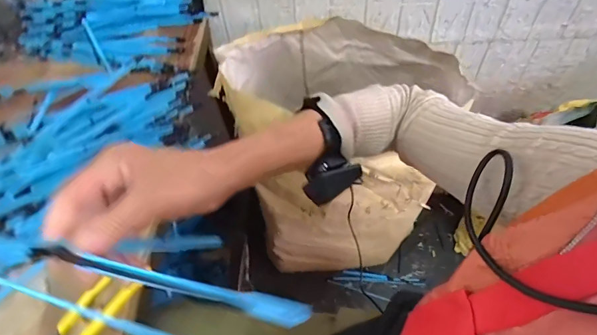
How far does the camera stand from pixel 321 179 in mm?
369

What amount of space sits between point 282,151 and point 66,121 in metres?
0.48

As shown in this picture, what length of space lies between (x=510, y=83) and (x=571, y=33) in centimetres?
17.1

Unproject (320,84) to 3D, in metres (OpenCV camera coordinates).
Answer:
(0.055, -0.202, 0.932)

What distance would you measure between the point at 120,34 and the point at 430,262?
1.13m

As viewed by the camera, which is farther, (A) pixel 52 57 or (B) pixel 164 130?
(A) pixel 52 57

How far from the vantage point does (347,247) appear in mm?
1002

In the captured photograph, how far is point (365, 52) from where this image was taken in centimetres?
79.6

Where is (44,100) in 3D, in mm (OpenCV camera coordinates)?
(-439, -117, 685)

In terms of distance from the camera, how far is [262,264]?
4.229 ft

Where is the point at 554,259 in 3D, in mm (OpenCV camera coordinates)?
(142, 51, 202)

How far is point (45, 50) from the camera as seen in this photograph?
0.80m

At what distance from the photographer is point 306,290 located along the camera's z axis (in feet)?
4.22

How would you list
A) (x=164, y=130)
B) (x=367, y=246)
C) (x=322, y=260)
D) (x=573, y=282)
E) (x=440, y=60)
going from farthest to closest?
(x=322, y=260) > (x=367, y=246) > (x=440, y=60) > (x=164, y=130) > (x=573, y=282)

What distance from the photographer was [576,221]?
0.647ft

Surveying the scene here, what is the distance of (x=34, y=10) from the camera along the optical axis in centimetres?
80.3

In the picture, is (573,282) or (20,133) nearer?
(573,282)

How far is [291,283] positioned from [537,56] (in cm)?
97.3

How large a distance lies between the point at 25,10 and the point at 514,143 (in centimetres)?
92.9

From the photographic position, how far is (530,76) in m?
0.93

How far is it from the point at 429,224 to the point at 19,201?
1.17 meters

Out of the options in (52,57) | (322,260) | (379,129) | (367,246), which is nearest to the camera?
(379,129)

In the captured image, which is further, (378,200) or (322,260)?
(322,260)
